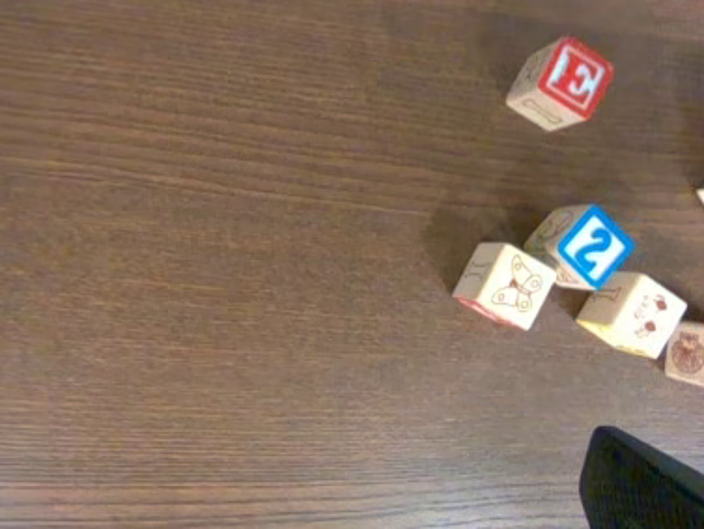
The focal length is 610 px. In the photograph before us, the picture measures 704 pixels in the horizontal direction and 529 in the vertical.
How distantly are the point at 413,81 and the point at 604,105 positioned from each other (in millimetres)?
104

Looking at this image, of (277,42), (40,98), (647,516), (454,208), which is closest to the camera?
(647,516)

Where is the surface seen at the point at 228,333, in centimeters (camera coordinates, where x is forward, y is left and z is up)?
(28.6, 5.9, -3.3)

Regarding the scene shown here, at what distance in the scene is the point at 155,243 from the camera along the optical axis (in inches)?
10.92

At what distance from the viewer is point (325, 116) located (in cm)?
29.5

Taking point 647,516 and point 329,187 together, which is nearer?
point 647,516

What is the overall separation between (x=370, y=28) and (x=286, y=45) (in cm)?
4.3

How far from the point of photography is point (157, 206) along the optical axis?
277 millimetres

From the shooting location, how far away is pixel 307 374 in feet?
0.970

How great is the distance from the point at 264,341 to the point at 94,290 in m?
0.083

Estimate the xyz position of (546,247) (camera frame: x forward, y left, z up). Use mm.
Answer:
(301, -92, 8)

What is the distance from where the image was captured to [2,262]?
261 millimetres

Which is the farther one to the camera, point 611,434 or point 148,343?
point 148,343

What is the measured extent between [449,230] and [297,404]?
114 millimetres

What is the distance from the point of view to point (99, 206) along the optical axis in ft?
0.889

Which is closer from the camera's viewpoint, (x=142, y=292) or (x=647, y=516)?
(x=647, y=516)

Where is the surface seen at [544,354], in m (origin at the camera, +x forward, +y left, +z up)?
(0.325, -0.098, -0.046)

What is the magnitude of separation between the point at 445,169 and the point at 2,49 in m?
0.218

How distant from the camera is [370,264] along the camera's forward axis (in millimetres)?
302

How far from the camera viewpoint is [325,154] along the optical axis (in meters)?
0.295

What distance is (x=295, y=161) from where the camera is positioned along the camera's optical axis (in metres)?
0.292

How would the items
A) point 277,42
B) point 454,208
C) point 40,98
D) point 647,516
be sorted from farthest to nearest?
point 454,208
point 277,42
point 40,98
point 647,516

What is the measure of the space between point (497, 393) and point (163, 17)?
0.248m
